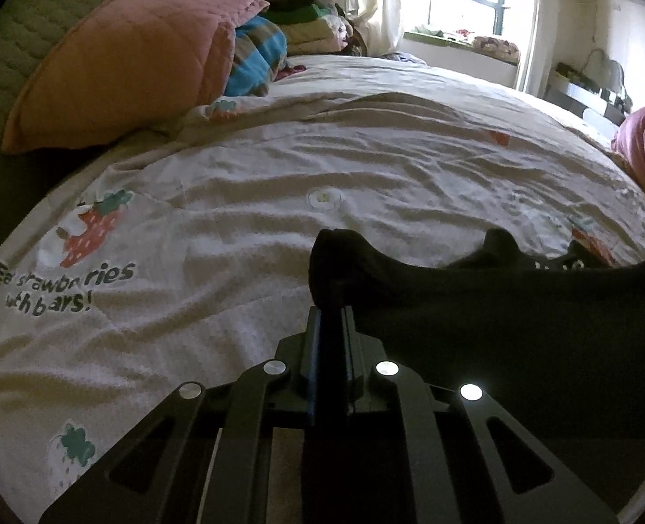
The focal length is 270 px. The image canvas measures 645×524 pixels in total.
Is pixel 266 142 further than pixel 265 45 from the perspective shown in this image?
No

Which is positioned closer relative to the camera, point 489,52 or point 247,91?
point 247,91

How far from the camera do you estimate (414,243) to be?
0.669ft

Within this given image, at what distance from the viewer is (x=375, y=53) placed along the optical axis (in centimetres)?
172.0

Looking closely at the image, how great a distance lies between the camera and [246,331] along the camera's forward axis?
0.155 meters

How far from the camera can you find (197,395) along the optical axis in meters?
0.062

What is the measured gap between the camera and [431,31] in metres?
1.722

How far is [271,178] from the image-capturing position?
0.253 metres

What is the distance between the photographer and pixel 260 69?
411 mm

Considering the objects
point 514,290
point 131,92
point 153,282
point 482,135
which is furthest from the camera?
point 482,135

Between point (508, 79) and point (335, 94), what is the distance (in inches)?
108.50

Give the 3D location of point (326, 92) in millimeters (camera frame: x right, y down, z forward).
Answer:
(6, -277, 384)

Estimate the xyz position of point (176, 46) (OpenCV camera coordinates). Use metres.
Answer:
(-0.221, -0.317, 0.264)

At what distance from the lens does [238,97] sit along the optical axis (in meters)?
0.338

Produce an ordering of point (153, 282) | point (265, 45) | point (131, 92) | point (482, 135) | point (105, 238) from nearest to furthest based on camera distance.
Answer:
point (153, 282), point (105, 238), point (131, 92), point (482, 135), point (265, 45)

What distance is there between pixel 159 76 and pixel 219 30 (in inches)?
5.05

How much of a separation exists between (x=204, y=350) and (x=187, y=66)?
1.272 ft

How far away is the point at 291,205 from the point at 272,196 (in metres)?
0.023

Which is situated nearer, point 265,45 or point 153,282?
point 153,282

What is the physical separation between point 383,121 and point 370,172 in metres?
0.149

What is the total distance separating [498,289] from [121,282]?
0.900 ft

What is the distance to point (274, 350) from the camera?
0.487 feet

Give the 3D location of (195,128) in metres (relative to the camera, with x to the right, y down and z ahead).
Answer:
(-0.181, -0.187, 0.322)
